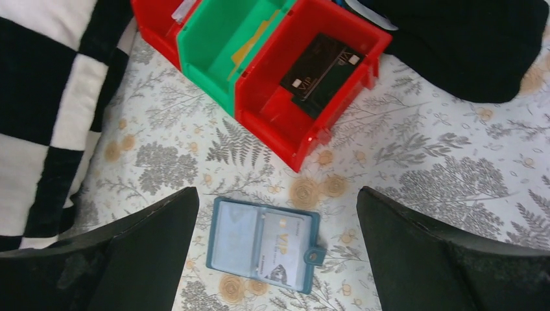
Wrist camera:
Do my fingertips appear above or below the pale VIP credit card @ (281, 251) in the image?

above

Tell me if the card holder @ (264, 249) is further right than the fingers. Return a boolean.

false

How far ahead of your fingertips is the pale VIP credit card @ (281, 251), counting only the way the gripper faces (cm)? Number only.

6.0

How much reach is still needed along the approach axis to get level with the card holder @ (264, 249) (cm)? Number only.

6.5

